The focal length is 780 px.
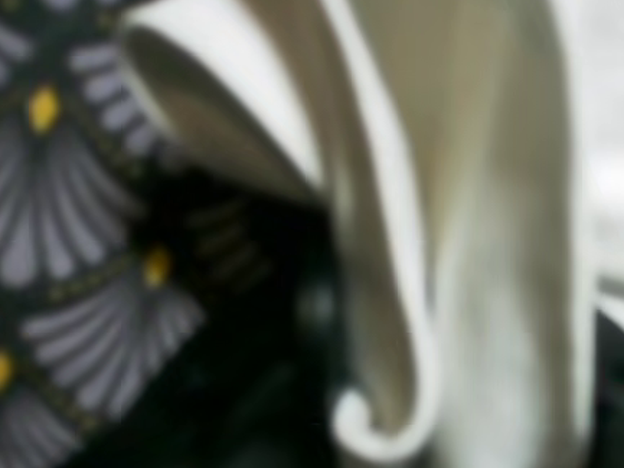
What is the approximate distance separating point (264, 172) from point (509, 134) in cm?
3.2

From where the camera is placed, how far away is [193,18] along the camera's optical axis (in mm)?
101

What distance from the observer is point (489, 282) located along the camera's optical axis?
0.10 m

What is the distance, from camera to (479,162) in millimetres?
100

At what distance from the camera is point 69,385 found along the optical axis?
0.382ft

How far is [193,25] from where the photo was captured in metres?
0.10

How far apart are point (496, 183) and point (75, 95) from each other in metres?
0.06

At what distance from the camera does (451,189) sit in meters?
0.10

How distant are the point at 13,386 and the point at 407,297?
5.9 cm

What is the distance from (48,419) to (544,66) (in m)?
0.09

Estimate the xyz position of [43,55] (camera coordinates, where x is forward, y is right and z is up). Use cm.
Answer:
(10.9, -3.4, 2.3)

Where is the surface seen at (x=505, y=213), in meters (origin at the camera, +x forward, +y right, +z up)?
(0.098, 0.025, 0.003)

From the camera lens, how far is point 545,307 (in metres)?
0.09

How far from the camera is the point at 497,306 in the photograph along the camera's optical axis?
3.81 inches

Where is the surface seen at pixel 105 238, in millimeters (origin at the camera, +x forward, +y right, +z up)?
(113, -28, -1)

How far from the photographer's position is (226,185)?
0.361 feet
